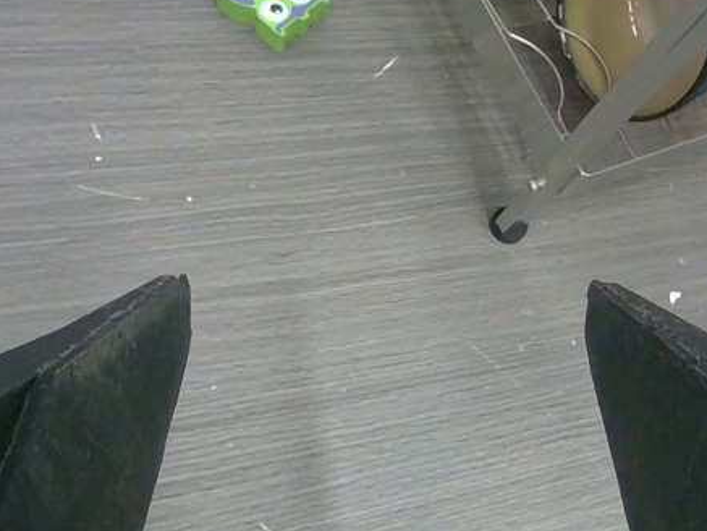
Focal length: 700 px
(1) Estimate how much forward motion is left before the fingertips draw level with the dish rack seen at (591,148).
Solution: 0.166 m.
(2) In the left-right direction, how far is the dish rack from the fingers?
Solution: Right by 0.099 m.
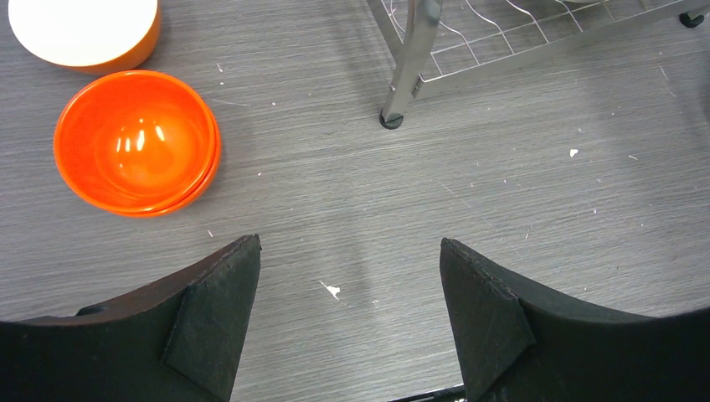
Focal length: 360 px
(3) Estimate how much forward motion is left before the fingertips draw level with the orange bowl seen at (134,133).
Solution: 0.147 m.
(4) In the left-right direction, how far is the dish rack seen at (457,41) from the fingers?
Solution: Right by 0.112 m.
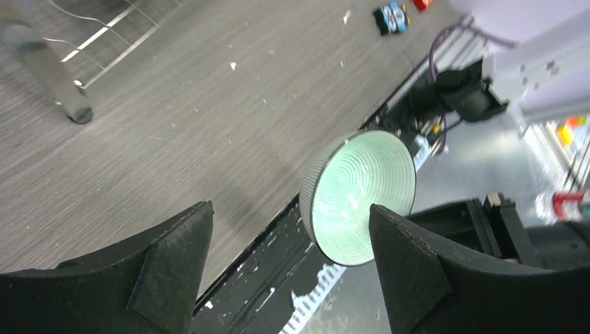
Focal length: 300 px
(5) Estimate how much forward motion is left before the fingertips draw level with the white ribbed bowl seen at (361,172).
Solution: 0.085 m.
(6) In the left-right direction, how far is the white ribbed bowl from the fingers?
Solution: Right by 0.061 m.
